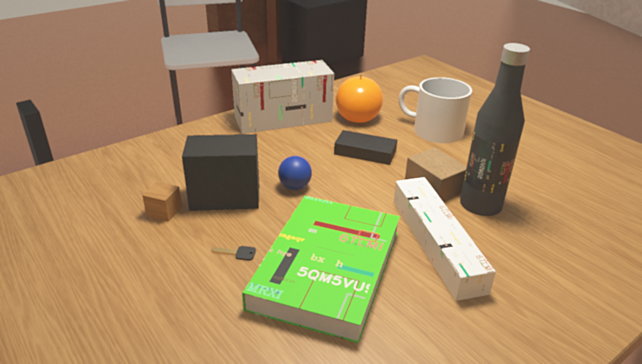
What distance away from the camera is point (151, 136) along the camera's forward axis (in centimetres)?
92.2

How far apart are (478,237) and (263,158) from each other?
356 mm

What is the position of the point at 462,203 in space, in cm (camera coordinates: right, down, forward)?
(20.1, 3.1, 77.0)

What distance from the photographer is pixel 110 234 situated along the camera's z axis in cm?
70.2

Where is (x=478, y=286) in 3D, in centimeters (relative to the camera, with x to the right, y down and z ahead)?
(17.9, 11.8, 61.3)

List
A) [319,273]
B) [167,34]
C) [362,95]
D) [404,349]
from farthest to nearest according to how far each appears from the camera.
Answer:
[167,34], [362,95], [319,273], [404,349]

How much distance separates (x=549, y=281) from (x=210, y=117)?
0.63 metres

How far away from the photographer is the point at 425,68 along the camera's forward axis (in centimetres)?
120.4

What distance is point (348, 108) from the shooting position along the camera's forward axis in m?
0.94

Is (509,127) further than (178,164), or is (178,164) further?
(178,164)

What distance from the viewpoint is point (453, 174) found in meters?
0.77

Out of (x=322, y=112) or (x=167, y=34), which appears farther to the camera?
(x=167, y=34)

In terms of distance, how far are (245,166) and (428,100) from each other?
0.35 m

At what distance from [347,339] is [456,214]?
27.3 centimetres

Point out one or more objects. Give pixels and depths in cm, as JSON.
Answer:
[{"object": "mug", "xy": [438, 111], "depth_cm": 89.2}, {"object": "cube", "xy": [162, 201], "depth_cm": 71.0}, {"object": "box", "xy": [282, 95], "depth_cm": 92.0}]

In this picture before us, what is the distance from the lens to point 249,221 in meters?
0.73

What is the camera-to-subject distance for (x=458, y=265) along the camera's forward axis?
0.61 meters

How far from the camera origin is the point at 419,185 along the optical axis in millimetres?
747
